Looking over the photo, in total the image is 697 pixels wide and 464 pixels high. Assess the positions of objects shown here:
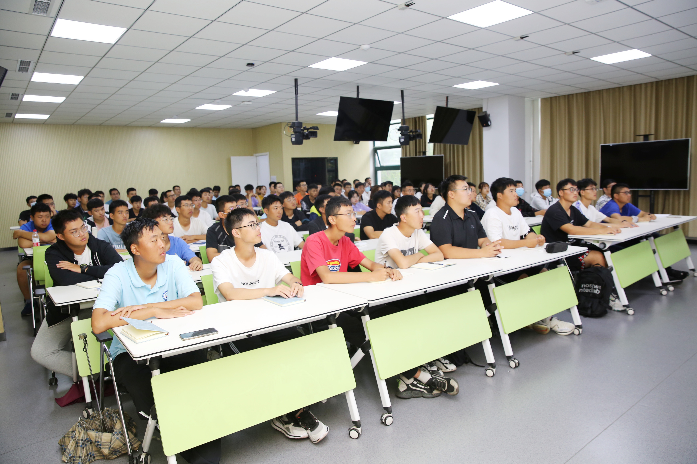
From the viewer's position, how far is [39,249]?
4062mm

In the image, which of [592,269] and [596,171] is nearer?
[592,269]

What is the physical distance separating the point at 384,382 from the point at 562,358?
1.61 meters

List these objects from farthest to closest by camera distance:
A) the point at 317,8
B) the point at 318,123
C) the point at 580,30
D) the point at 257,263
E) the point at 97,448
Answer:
the point at 318,123, the point at 580,30, the point at 317,8, the point at 257,263, the point at 97,448

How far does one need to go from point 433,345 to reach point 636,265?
10.2ft

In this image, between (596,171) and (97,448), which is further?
(596,171)

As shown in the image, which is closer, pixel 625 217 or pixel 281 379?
pixel 281 379

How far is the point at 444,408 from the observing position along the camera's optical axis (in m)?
2.67

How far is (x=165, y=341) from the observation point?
1918mm

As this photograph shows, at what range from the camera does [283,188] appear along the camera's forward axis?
1069 centimetres

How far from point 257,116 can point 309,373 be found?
9296 mm

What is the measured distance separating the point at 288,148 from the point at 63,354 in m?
9.65

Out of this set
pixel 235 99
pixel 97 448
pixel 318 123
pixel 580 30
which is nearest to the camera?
pixel 97 448

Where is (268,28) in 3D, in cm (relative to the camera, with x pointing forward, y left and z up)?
(453, 83, 214)

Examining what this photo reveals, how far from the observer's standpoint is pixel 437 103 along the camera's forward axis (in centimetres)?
989

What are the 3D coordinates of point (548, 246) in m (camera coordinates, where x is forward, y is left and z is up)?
(3.63, -1.68, -0.12)

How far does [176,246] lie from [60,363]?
1.22m

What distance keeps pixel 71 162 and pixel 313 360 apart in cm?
1127

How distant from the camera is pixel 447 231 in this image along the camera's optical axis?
3.69 metres

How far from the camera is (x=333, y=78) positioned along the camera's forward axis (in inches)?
270

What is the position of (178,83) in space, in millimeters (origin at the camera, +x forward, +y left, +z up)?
(6797, 2667, 2334)

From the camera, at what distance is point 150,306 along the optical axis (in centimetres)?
226

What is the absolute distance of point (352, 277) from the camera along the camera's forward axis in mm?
2846
